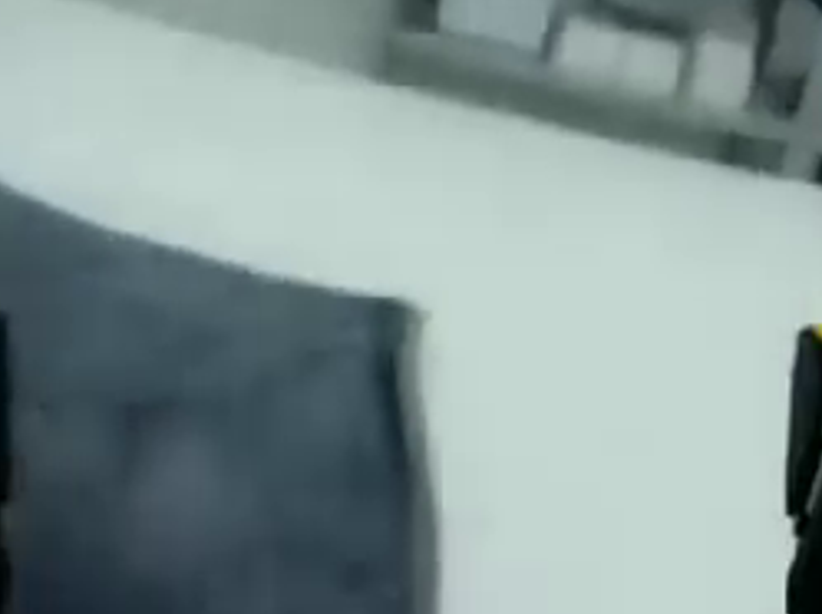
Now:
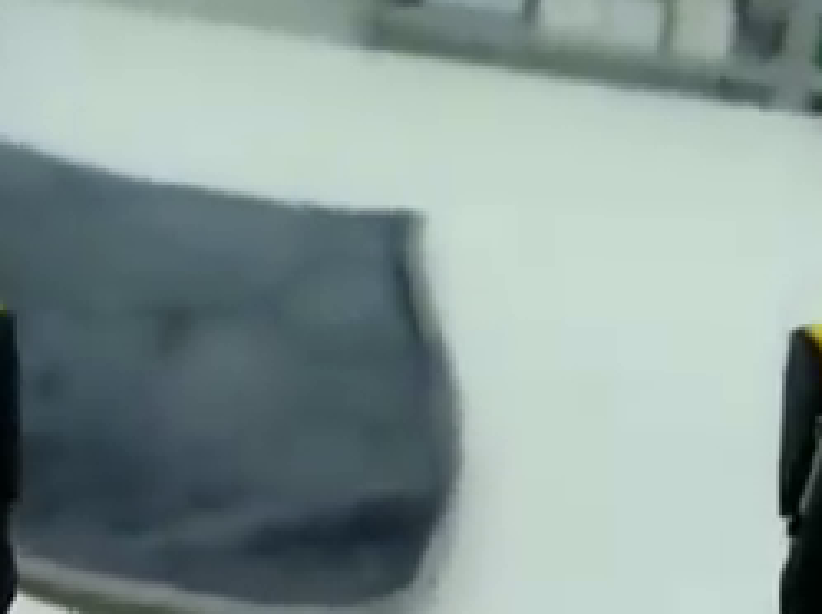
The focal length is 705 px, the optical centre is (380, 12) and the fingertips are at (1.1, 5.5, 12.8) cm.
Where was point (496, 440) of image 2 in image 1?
[474, 592]
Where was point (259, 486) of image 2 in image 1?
out of view
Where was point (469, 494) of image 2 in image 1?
out of view
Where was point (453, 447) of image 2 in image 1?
[429, 602]
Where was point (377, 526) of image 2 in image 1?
out of view
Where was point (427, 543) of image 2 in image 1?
out of view
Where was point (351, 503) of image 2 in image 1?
out of view
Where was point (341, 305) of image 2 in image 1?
[321, 412]
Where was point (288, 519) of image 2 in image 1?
out of view
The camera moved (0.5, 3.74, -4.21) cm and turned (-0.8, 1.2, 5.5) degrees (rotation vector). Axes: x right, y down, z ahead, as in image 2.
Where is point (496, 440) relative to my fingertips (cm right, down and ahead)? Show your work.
Match in image 1: (474, 592)
Lens distortion: too large to triangulate
Depth: about 24.8 cm
Right of the camera: about 4.8 cm
Down from the camera: about 17.6 cm
Offset = (right, down, depth) - fingertips = (4.8, 17.6, 24.8) - (1.1, 5.5, 12.8) = (3.7, 12.1, 12.0) cm
Between the fingers? no
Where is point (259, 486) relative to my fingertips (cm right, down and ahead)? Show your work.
Match in image 1: out of view, so can't triangulate
Depth: about 20.1 cm
Right of the camera: about -4.2 cm
Down from the camera: about 16.4 cm
Offset = (right, down, depth) - fingertips = (-4.2, 16.4, 20.1) - (1.1, 5.5, 12.8) = (-5.3, 10.9, 7.3) cm
Between the fingers? no
